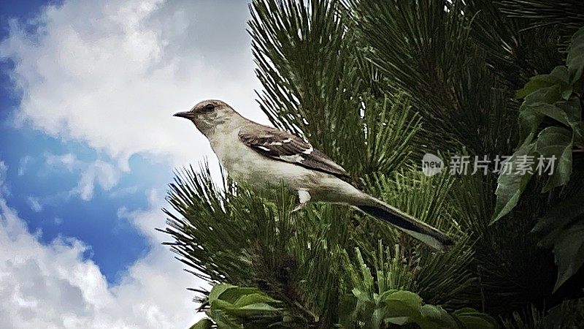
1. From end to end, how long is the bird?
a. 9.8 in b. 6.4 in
a
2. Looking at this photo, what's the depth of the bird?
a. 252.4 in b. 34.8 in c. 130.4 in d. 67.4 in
b
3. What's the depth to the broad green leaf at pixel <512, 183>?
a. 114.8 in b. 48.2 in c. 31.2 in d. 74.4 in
c
